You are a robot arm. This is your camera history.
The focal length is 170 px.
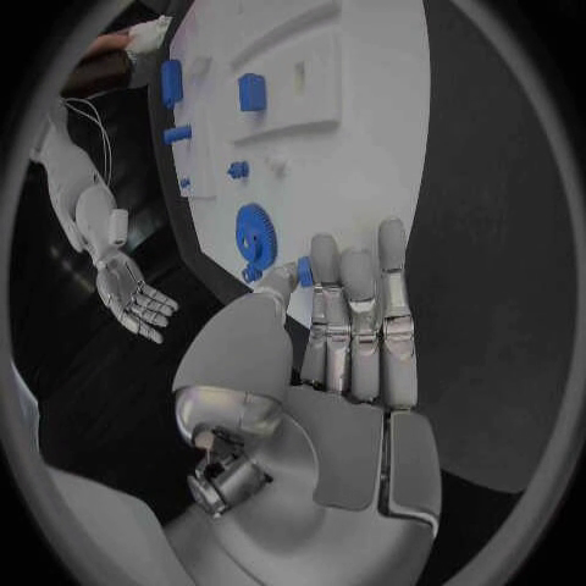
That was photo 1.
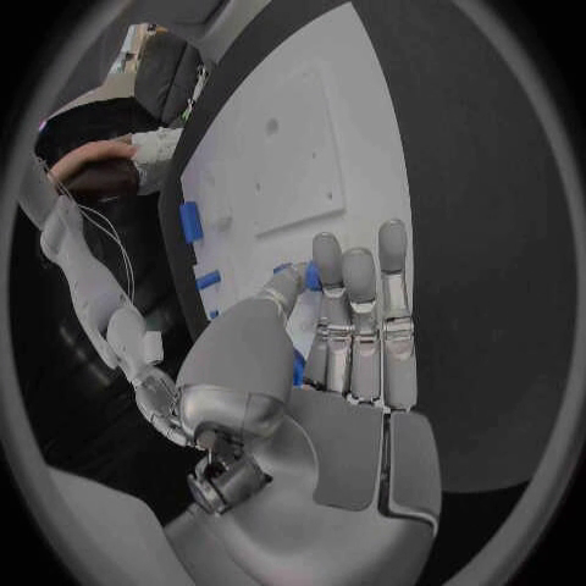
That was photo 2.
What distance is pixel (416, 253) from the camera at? 10.5 cm
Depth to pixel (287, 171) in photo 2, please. 13.3 cm
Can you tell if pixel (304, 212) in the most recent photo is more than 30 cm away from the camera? no
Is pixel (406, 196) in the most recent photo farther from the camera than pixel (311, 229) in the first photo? no
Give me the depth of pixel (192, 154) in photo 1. 18.0 cm
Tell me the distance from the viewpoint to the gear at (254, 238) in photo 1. 16.4 cm
